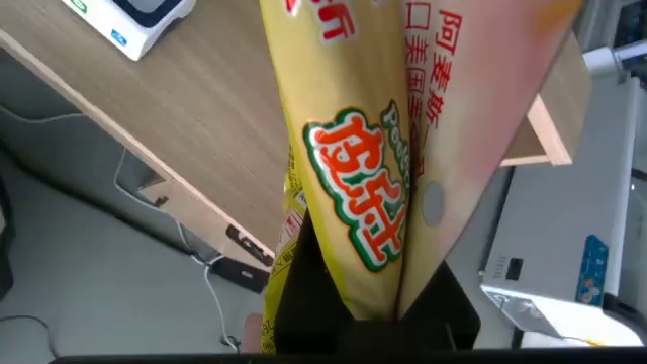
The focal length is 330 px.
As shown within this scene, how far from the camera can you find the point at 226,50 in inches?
17.80

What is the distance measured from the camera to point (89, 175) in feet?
2.952

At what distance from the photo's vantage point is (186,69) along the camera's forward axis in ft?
1.386

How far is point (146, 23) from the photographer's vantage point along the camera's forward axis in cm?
37.5

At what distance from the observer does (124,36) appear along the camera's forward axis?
37.2 centimetres

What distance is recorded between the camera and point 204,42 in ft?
1.434

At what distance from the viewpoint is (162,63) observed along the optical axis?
1.338 feet

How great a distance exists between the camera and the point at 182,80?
41.9cm

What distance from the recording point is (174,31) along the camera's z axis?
419 mm
